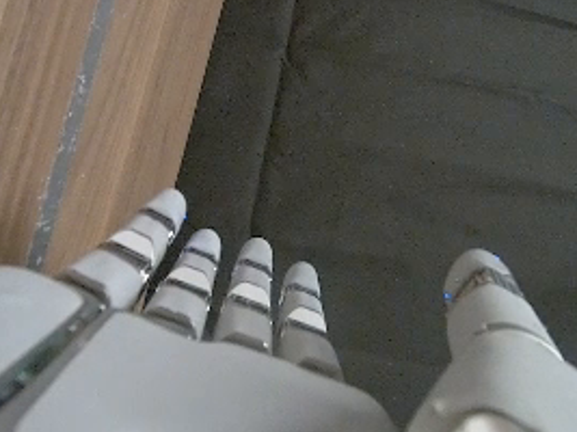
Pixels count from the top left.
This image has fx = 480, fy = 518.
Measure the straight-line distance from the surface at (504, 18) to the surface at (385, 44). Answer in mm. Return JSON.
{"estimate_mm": 139}
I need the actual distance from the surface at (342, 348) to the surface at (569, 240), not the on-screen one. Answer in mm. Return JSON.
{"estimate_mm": 277}
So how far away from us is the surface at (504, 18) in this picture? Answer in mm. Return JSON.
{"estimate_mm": 547}
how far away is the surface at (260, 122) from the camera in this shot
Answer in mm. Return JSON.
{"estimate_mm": 519}
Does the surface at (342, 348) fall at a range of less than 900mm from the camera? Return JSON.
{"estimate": true}
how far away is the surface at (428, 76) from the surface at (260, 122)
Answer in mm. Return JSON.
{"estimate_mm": 192}
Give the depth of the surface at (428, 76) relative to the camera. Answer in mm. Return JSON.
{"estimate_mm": 536}
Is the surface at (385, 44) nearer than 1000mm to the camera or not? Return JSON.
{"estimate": true}
